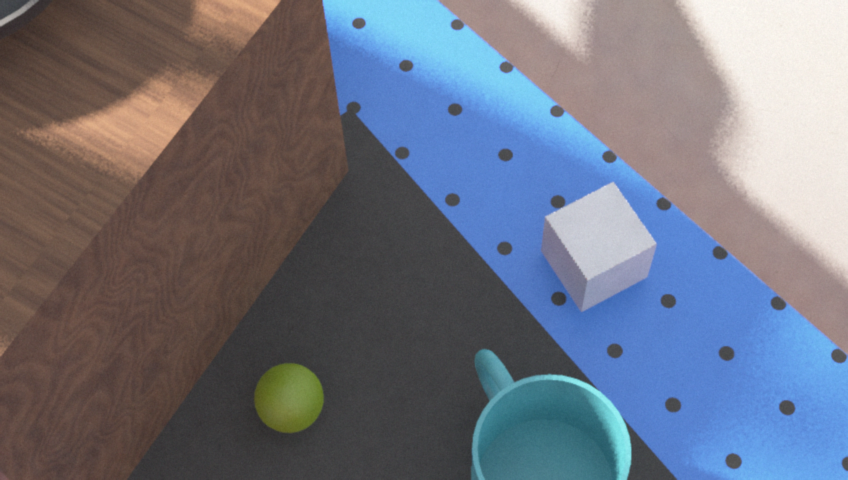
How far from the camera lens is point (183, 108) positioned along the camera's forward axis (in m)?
0.708

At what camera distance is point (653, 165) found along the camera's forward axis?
4.382 ft

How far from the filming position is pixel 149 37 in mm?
728

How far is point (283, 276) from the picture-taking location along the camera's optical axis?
93.0 centimetres

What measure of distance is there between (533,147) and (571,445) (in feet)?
0.708

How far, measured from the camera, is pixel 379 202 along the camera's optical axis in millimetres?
952

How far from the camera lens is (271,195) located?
0.858m

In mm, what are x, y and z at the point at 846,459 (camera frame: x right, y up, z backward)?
(261, -136, -867)

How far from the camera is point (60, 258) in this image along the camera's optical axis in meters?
0.673

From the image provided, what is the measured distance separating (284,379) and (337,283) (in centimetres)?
9.7

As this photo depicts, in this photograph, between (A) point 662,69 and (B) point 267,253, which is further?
(A) point 662,69

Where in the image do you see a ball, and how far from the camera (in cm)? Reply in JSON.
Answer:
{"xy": [288, 398], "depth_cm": 84.9}

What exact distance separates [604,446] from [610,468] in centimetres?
1.5

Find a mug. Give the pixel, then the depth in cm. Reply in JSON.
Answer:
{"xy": [546, 429], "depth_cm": 87.5}

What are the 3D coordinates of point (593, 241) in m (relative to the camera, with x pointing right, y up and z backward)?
(0.106, -0.001, -0.880)

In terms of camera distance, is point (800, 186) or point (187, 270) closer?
point (187, 270)

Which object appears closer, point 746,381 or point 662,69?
point 746,381

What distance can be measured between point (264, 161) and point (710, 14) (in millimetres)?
436

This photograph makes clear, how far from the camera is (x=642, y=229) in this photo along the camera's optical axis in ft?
2.895
